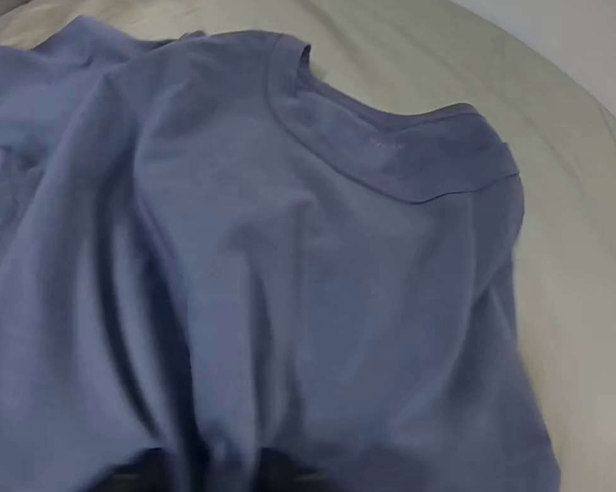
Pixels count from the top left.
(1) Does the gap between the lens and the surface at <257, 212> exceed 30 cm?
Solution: no
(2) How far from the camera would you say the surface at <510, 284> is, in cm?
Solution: The surface at <510, 284> lies at roughly 20.8 cm from the camera.
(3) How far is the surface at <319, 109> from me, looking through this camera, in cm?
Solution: The distance between the lens and the surface at <319, 109> is 25.2 cm.
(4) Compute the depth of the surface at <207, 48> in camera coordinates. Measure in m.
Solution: In this image, the depth of the surface at <207, 48> is roughly 0.230 m.
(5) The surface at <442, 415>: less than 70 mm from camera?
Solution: no
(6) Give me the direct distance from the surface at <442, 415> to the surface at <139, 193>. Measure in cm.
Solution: The vector from the surface at <442, 415> to the surface at <139, 193> has a length of 18.7 cm.
